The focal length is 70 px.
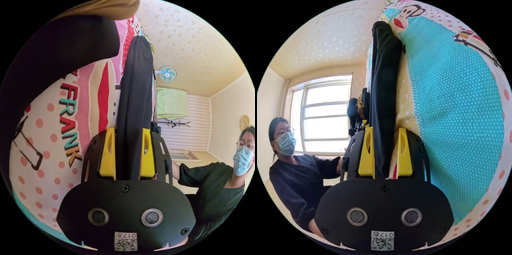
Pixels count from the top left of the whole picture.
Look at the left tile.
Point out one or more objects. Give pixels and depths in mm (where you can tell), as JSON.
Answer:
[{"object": "bright cartoon-printed bedsheet", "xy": [63, 138], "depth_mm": 62}, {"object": "long black fabric pants", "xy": [135, 90]}]

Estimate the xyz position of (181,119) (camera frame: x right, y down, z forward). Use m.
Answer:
(1.908, -0.403, 2.313)

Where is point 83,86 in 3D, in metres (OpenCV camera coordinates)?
(-0.060, -0.058, 0.079)

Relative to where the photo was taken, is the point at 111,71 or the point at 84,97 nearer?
the point at 84,97

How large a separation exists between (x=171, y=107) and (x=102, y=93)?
8.356 feet

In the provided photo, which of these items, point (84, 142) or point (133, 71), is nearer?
point (84, 142)

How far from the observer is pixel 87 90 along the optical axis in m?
0.09

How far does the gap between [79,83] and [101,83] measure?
4.6 centimetres

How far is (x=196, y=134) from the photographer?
2175 millimetres

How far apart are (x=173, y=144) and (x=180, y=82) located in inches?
85.26

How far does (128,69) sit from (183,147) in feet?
10.45

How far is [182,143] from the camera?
7.880 feet

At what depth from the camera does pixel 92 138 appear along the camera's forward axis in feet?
0.34

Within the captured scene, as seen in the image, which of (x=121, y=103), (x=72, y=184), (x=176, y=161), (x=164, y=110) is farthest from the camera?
(x=164, y=110)

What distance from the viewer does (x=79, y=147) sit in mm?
81

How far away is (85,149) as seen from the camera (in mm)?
91

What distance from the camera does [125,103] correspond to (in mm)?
162

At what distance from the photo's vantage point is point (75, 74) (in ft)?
0.20
